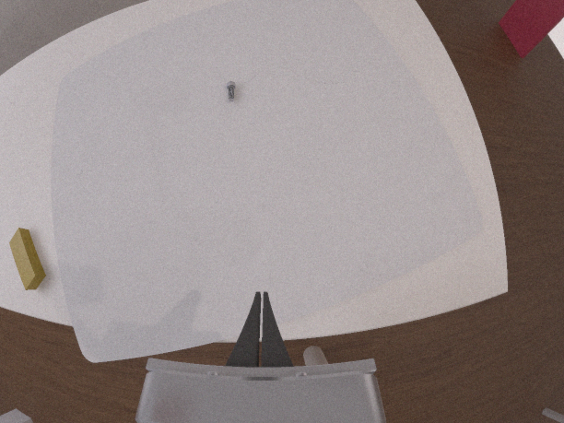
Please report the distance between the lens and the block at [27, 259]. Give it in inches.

Approximately 8.0 in.

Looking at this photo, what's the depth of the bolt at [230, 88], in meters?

The bolt at [230, 88] sits about 0.252 m away.

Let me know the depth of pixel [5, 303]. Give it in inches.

Approximately 8.2 in.

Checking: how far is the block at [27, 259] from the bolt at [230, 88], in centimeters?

Roughly 32.6 cm.

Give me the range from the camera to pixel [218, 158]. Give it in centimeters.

Estimated at 24.4 cm.

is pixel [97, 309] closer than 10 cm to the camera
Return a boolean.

false

